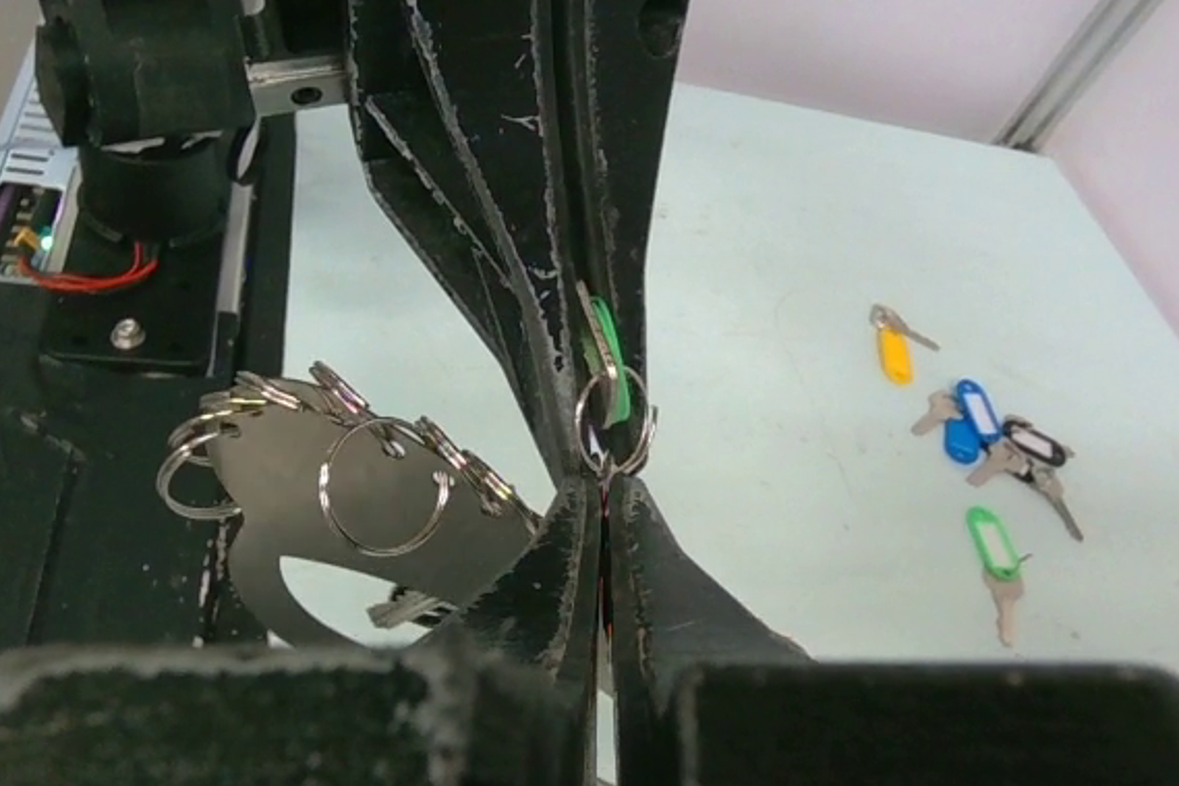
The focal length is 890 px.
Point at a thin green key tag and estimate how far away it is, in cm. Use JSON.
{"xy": [1001, 563], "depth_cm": 51.0}
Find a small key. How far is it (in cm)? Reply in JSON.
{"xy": [941, 403], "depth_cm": 58.5}
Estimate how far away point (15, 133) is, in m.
0.47
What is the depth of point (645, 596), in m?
0.09
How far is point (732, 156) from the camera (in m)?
0.69
